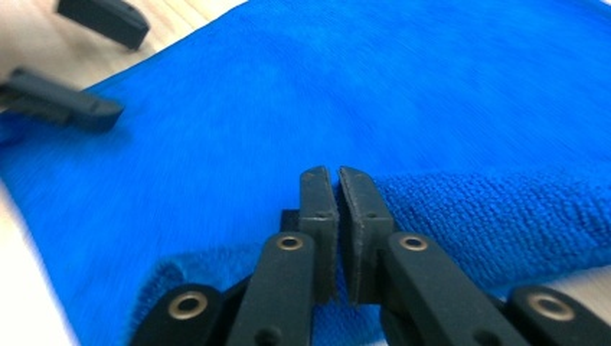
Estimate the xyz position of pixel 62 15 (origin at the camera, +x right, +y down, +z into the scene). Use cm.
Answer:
(-12.8, -8.3, 16.4)

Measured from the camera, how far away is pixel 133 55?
0.183 meters

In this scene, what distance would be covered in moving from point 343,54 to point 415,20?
4.9 centimetres

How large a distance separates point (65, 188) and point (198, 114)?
71 mm

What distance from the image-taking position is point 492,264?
0.091 metres

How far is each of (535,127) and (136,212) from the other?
0.189m

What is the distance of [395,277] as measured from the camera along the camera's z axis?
2.44 inches

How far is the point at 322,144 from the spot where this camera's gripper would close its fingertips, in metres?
0.042

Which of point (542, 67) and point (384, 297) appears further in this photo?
point (542, 67)

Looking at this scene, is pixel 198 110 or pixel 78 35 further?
pixel 78 35

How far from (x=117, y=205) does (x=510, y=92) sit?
197 millimetres

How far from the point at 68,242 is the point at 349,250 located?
12.9cm

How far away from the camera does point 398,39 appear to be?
0.174 m

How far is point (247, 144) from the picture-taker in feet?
0.499

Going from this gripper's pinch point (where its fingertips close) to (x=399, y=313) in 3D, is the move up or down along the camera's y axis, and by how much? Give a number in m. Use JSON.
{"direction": "down", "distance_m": 0.021}

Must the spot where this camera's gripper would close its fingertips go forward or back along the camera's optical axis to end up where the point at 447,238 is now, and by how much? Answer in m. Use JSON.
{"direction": "back", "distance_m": 0.018}

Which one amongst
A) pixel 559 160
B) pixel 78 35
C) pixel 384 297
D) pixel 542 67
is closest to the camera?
pixel 384 297

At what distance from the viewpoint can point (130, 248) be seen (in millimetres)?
135

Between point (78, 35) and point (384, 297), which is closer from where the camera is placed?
point (384, 297)

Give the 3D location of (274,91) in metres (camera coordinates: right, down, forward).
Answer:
(-0.016, -0.043, 0.164)

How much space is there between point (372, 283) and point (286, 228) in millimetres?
27

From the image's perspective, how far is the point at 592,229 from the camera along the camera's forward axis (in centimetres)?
9.2

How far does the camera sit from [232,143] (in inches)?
6.02

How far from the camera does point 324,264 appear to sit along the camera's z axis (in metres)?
0.078

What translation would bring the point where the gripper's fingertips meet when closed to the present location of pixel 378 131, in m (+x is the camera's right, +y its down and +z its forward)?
(0.026, -0.026, 0.038)

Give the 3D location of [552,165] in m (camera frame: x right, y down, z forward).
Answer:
(0.110, -0.003, 0.137)

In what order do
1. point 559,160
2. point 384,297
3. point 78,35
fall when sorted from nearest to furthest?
point 384,297 → point 559,160 → point 78,35
